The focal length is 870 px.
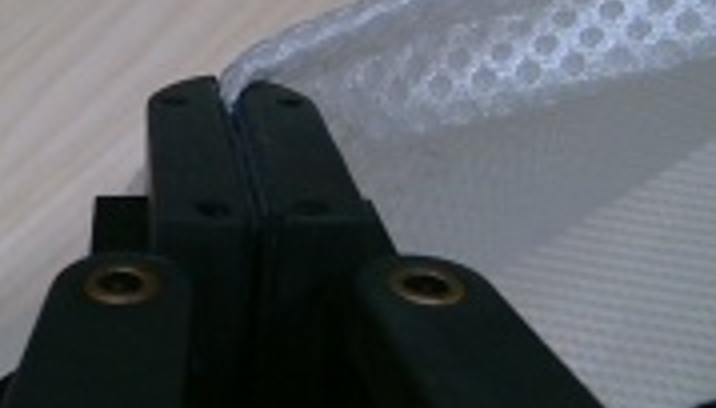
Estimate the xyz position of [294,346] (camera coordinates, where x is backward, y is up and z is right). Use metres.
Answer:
(-0.087, -0.014, -0.007)

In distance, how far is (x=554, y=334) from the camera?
10.52 inches

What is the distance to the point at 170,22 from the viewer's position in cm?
28.8

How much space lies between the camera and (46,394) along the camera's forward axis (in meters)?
0.060

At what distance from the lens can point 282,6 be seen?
0.977 feet

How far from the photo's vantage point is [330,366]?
0.287 ft

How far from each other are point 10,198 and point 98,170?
1.13 inches

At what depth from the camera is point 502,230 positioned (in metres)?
0.271

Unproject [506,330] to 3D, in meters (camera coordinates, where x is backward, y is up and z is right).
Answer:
(-0.075, -0.010, 0.011)

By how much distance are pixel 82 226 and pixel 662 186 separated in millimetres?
178

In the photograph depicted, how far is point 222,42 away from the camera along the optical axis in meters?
0.288

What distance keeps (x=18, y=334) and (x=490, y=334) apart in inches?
7.86

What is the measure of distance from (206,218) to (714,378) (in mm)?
220

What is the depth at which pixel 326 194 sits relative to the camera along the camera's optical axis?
90mm

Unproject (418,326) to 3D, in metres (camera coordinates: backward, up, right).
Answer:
(-0.075, -0.010, 0.004)

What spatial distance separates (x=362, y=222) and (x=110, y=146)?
0.199m

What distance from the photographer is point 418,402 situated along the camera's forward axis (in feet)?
0.220
